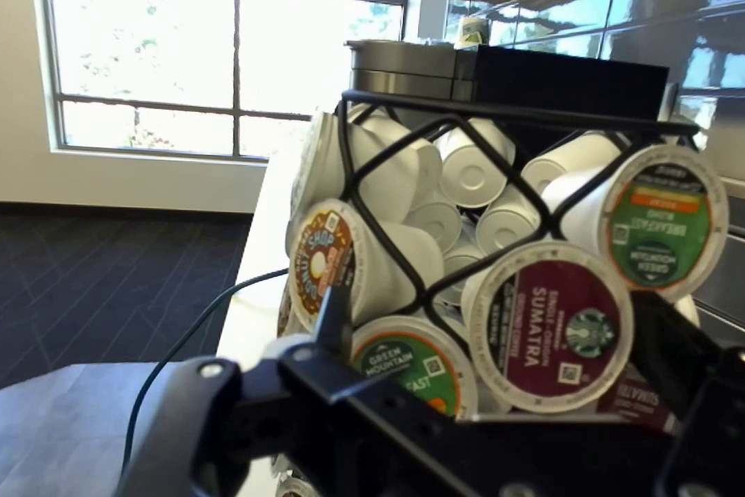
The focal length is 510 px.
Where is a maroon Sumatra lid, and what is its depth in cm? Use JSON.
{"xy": [551, 327], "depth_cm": 14.5}
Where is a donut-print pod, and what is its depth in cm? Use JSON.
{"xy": [323, 259], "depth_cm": 18.1}
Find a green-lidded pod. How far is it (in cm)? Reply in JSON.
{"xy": [398, 362], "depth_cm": 16.4}
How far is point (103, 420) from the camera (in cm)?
170.0
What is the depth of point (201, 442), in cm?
8.6
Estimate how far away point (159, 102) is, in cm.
367.5
